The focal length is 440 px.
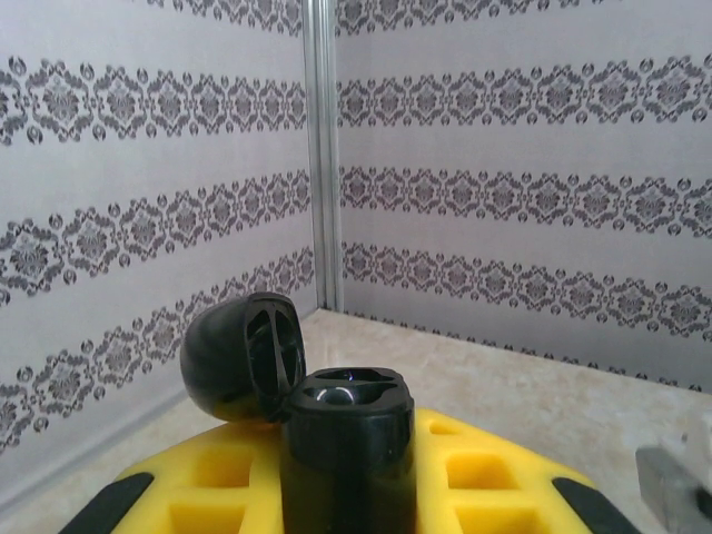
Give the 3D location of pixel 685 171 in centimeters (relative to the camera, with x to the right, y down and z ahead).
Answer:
(39.9, -11.7, 51.2)

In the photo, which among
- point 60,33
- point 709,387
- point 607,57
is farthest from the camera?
point 709,387

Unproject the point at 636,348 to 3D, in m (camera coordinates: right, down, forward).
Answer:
(0.396, 0.107, 0.594)

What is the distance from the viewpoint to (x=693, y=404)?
49.0 cm

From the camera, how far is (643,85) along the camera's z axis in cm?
50.8

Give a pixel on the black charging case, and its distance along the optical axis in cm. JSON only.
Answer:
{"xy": [345, 445], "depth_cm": 6.0}

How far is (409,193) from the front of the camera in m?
0.698

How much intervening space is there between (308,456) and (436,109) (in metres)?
0.646

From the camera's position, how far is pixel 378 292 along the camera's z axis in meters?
0.783

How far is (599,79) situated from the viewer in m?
0.528

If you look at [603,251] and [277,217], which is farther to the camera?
[277,217]

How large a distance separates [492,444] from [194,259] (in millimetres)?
538

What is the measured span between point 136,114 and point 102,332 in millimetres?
236

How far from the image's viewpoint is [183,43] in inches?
19.70

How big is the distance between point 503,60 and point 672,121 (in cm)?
21.4

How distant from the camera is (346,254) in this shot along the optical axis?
2.608 ft

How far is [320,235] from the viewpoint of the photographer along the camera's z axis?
0.781 m

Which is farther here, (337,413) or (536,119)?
(536,119)
